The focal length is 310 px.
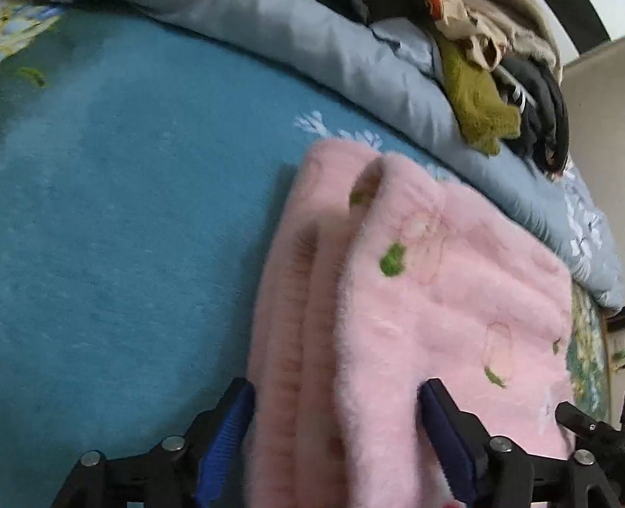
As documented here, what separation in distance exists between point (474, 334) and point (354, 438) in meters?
0.088

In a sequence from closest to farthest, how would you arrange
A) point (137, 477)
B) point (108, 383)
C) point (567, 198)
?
point (137, 477) → point (108, 383) → point (567, 198)

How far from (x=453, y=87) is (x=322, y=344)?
320mm

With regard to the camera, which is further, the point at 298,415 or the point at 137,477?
the point at 298,415

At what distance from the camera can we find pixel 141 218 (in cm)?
13.1

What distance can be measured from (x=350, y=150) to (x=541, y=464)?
18.5cm

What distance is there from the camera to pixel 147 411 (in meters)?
0.099

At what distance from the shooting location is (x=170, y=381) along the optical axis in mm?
109

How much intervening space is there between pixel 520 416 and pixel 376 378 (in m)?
0.116

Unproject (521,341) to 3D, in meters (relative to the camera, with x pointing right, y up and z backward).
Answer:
(0.126, -0.049, -0.148)

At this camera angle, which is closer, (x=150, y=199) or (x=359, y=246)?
(x=359, y=246)

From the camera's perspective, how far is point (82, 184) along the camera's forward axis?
0.396 feet

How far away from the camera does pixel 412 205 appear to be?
121 mm

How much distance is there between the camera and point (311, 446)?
8.7 cm

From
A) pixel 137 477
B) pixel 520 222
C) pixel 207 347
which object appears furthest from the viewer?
pixel 520 222

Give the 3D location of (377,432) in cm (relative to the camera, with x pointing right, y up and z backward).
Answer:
(2.0, -5.4, -8.0)

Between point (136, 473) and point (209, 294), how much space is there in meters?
0.086

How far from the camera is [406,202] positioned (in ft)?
0.391

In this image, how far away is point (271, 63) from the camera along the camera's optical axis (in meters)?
0.230

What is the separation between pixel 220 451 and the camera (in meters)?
0.073

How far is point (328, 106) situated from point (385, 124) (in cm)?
6.9

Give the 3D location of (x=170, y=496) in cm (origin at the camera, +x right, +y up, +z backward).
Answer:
(-3.4, -5.3, -4.9)
